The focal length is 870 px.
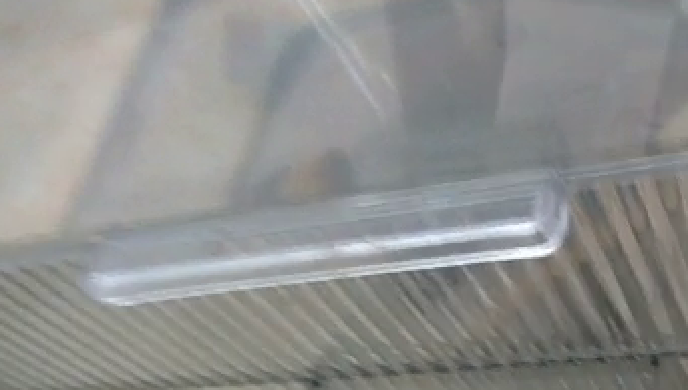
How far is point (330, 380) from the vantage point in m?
0.17

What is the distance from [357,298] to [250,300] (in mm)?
18

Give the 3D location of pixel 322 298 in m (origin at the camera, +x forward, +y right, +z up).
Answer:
(0.142, -0.003, -0.017)

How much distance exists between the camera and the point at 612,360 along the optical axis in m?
0.14

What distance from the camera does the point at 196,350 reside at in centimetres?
16.7

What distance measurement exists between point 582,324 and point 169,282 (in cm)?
6.2

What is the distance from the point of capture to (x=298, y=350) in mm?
159

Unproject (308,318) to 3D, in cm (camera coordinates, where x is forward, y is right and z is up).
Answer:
(14.8, -0.6, -2.1)

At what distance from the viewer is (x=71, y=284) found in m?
0.15

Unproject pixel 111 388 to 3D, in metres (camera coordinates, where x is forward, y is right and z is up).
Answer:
(0.188, -0.046, -0.040)

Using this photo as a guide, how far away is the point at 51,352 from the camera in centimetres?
17.7

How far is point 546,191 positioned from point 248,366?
0.261ft

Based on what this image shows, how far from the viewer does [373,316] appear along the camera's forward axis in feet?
0.47

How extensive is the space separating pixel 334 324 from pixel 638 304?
5.1 cm

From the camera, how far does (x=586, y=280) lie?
0.12m

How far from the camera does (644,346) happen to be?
13.5cm
